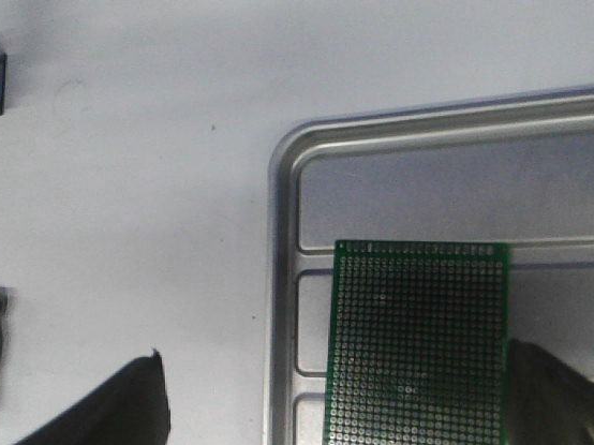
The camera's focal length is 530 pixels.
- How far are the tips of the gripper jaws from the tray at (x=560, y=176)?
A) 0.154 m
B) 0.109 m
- B
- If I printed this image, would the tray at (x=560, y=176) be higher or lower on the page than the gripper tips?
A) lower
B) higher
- B
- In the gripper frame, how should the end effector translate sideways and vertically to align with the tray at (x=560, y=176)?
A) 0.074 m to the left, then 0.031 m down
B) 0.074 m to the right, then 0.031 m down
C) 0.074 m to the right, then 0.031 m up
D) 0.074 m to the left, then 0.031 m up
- C
